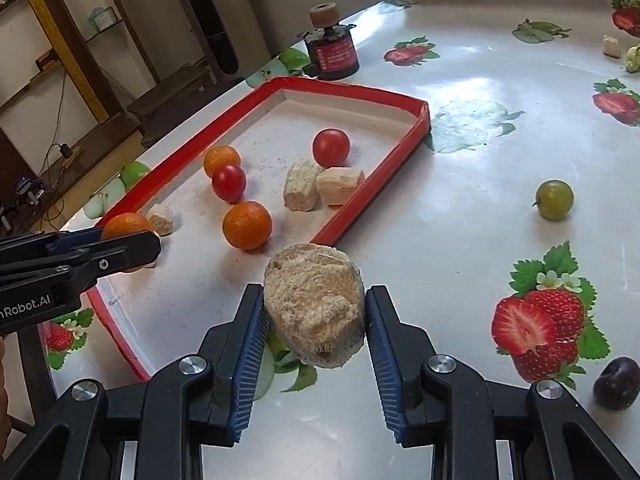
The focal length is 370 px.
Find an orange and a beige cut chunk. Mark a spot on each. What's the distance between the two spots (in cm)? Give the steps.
Orange: at (245, 227), depth: about 25.4 cm
Beige cut chunk: at (312, 284), depth: about 11.0 cm
Gap in the image plane: about 4.7 cm
Depth gap = 25.4 - 11.0 = 14.4 cm
Total distance = sqrt(gap in the image plane^2 + depth gap^2) = sqrt(4.7^2 + 14.4^2) = 15.1 cm
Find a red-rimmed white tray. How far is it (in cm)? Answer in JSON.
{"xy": [156, 313], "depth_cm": 25.3}
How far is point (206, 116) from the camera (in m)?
0.422
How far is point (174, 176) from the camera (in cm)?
36.0
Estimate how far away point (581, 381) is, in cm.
13.8
